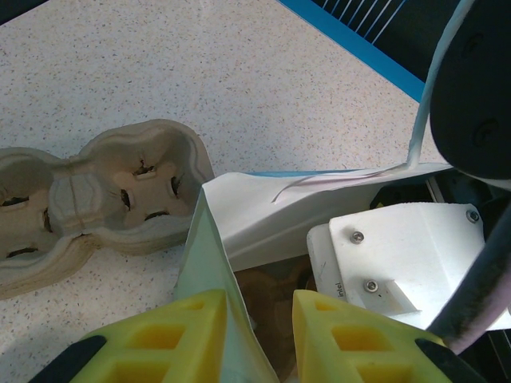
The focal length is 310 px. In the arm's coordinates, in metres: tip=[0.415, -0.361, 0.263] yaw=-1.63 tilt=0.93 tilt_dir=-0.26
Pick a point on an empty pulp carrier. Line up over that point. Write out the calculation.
Empty pulp carrier: pixel (104, 191)
Where the gripper would land: (195, 324)
Gap right in the image ≈ -0.089 m
Gap up in the image ≈ 0.095 m
Image right, in the arm's axes = (cos(yaw), sin(yaw)) = (cos(-1.63), sin(-1.63)) = (-0.059, -0.998)
Image up, in the arm's axes = (-sin(yaw), cos(yaw)) = (0.998, -0.059)
Move = gap right × image right + gap up × image up = -0.089 × (-0.059, -0.998) + 0.095 × (0.998, -0.059) = (0.100, 0.083) m
Goal = tip + move = (0.415, -0.361) + (0.100, 0.083) = (0.515, -0.278) m
Distance to move = √(0.100² + 0.083²) = 0.130 m
Lined up to begin with (within 0.02 m)? 0.130 ≥ 0.02, so no
